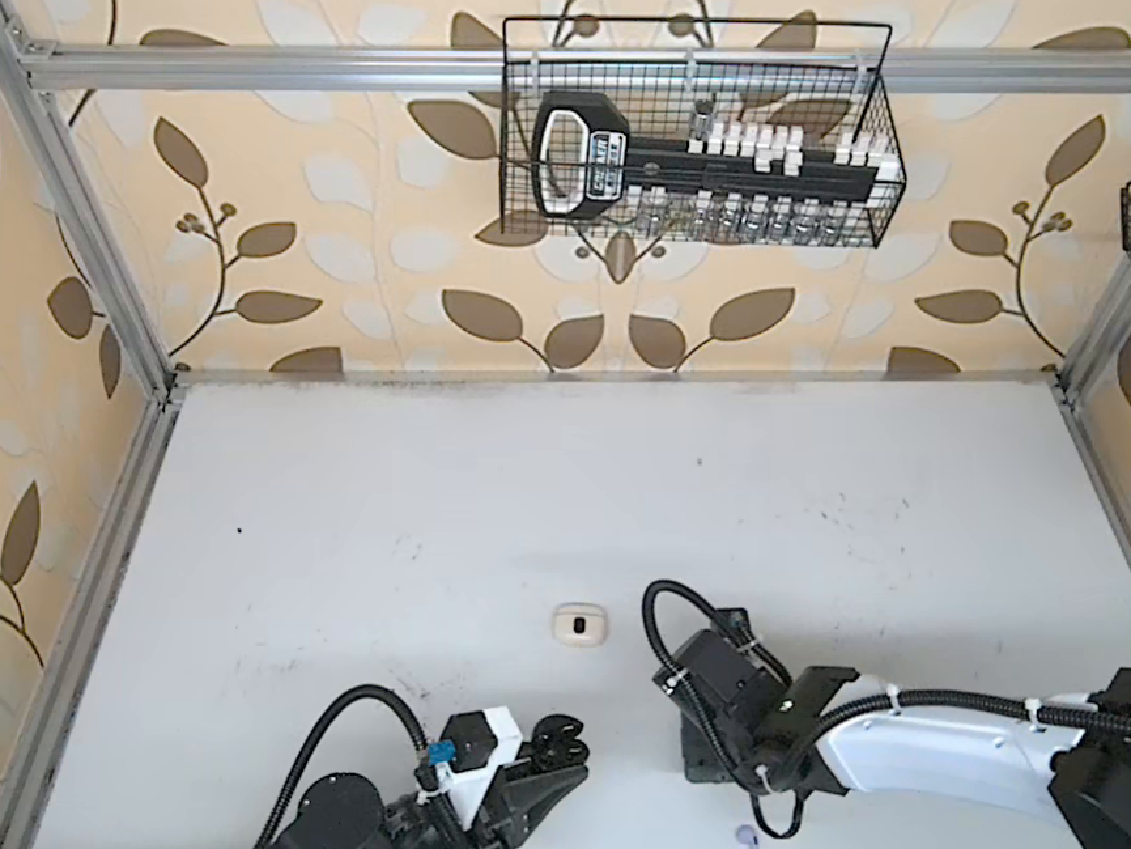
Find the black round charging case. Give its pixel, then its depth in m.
(555, 745), 0.736 m
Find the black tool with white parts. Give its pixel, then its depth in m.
(586, 165), 0.856 m
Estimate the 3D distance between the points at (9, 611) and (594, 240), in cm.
73.5
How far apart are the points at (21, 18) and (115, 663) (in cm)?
64.1
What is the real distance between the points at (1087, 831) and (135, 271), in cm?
110.5
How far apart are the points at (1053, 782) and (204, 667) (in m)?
0.79
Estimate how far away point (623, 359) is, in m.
1.24
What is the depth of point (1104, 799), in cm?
46.0
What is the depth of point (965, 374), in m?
1.25
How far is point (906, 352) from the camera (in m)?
1.24
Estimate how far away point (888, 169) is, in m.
0.85
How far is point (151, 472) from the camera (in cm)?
115.8
